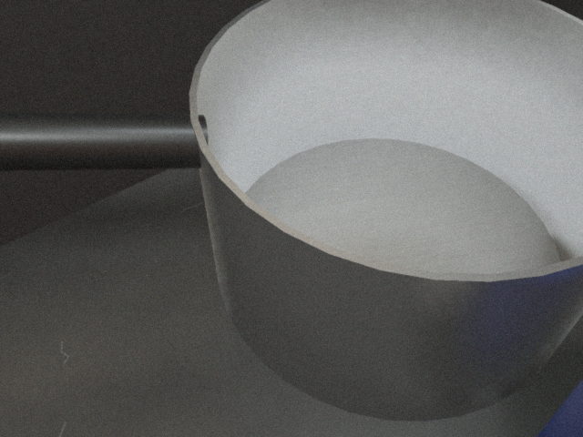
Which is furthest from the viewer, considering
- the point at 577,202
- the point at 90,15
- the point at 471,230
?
the point at 90,15

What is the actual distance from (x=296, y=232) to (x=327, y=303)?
0.109 ft

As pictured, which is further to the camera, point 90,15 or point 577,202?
point 90,15

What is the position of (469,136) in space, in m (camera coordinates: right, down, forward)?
(0.110, -0.051, 0.384)

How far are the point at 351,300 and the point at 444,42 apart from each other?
19.5 cm

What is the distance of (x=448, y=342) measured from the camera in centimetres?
22.8

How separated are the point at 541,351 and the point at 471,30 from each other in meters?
0.177

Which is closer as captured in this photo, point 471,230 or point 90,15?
point 471,230

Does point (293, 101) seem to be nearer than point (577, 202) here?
No

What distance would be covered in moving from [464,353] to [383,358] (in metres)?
0.030

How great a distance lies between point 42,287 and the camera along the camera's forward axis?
330 millimetres

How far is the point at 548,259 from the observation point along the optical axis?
343 millimetres

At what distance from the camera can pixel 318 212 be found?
36.3 cm

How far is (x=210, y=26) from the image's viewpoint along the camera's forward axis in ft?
2.158

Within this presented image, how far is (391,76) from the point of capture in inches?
14.62

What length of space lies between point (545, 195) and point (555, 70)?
72 mm

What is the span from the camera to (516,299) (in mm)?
208

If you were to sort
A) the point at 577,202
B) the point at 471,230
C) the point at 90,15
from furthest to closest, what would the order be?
the point at 90,15 → the point at 471,230 → the point at 577,202

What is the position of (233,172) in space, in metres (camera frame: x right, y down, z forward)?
(-0.032, -0.026, 0.346)

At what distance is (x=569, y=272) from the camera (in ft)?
0.667

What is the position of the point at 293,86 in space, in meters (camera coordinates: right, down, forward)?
(0.001, -0.076, 0.356)

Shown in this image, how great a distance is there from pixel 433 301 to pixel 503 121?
7.57 inches

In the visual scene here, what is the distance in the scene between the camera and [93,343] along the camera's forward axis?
30.9 centimetres
